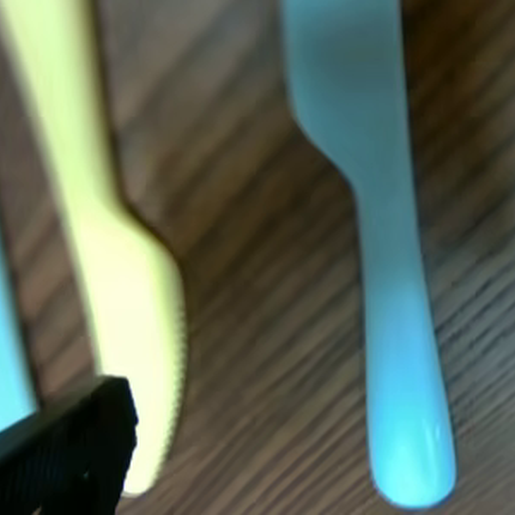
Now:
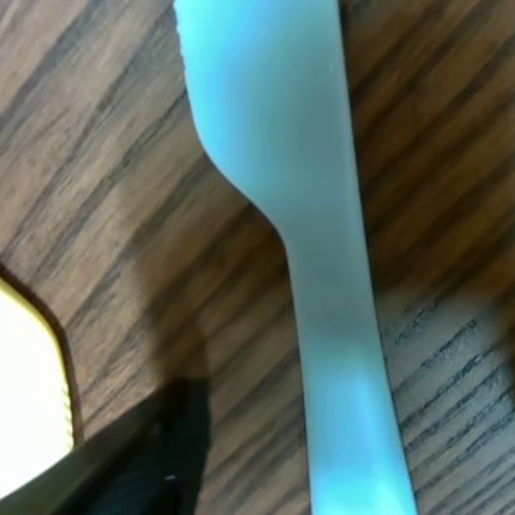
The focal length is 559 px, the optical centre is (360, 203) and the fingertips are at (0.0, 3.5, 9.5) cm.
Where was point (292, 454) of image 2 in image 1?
[350, 357]
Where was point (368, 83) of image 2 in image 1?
[420, 75]
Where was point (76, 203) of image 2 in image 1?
[198, 164]
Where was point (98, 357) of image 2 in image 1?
[206, 283]
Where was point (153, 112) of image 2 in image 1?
[262, 95]
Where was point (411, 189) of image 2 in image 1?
[447, 151]
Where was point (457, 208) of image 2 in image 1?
[481, 165]
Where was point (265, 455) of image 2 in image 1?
[329, 358]
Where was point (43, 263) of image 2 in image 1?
[171, 209]
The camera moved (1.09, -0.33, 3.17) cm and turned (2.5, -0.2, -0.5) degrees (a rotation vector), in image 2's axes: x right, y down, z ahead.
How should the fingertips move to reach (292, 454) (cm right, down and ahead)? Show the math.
In image 1: (350, 357)
Lens distortion: small
With the camera's turn undone = (350, 357) rotated by (-2.5, 0.2, 0.5) degrees = (350, 383)
Parallax in y = 383 - 454 = -71 px
Pixels from centre = 383 - 203 = 180 px
Depth = (focal length * move down - pixels from centre * move ahead) / parallax = (559 * (-0.33) - 180 * 3.17) / (-71) = (-184.47 - 570.6) / (-71) = -755.07 / (-71) = 10.6 cm
Right of the camera = (x - centre x) * depth / focal length = (292 - 360) * 10.6 / 559 = -1.3 cm
Down from the camera = (y - centre y) * depth / focal length = (454 - 203) * 10.6 / 559 = 4.8 cm
Offset = (right, down, depth) - fingertips = (-1.3, 4.8, 10.6) - (0.0, 3.5, 9.5) = (-1.3, 1.3, 1.1) cm
Is that point where the fingertips would close? maybe
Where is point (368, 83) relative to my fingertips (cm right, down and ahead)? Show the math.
In image 1: (420, 75)
Lens distortion: small
With the camera's turn undone = (420, 75) rotated by (-2.5, 0.2, 0.5) degrees = (422, 101)
Parallax in x = 422 - 368 = 54 px
Pixels from centre = 422 - 360 = 62 px
Depth = (focal length * move right - pixels from centre * move ahead) / parallax = (559 * 1.09 - 62 * 3.17) / 54 = (609.31 - 196.54) / 54 = 412.77 / 54 = 7.6 cm
Right of the camera = (x - centre x) * depth / focal length = (368 - 360) * 7.6 / 559 = 0.1 cm
Down from the camera = (y - centre y) * depth / focal length = (83 - 203) * 7.6 / 559 = -1.6 cm
Offset = (right, down, depth) - fingertips = (0.1, -1.6, 7.6) - (0.0, 3.5, 9.5) = (0.1, -5.1, -1.9) cm
Is that point where the fingertips would close? no
